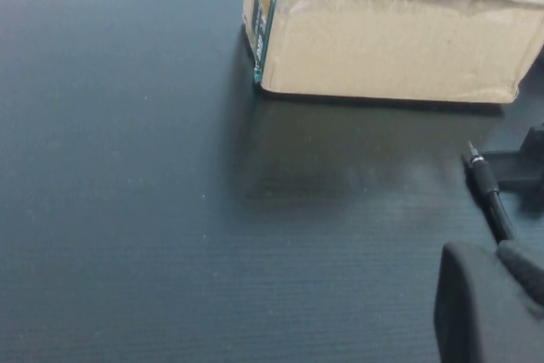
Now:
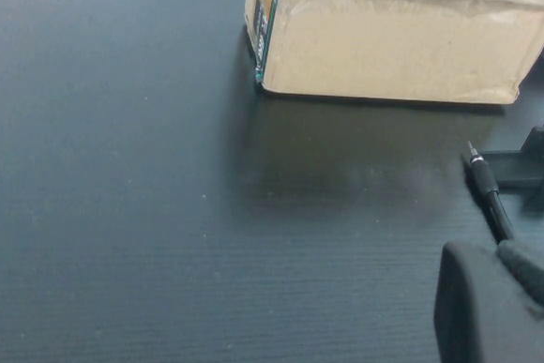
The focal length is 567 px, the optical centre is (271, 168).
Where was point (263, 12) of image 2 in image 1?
[261, 12]
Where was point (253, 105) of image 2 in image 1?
[252, 105]
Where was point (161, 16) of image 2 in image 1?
[160, 16]
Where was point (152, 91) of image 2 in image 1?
[151, 91]
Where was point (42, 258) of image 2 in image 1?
[40, 258]
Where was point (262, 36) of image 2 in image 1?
[260, 36]
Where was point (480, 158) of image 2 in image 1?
[481, 158]
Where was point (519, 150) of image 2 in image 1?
[518, 150]
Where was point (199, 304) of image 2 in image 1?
[198, 304]
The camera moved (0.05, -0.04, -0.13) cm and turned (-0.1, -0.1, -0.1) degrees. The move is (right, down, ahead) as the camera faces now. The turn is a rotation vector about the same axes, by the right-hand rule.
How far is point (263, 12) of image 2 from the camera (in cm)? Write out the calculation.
Match in image 1: (261, 12)
Lens distortion: small
With the camera's turn undone = (261, 12) rotated by (0.1, 0.1, 0.1) degrees = (262, 11)
Parallax in x = 262 - 263 = -1 px, too small to triangulate
Estimated depth: about 39.7 cm
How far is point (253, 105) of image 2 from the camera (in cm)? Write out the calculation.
Match in image 1: (252, 105)
Lens distortion: small
With the camera's turn undone = (252, 105) rotated by (0.1, 0.1, 0.1) degrees = (253, 104)
Parallax in y = 104 - 105 = -1 px, too small to triangulate
Estimated depth: about 39.3 cm
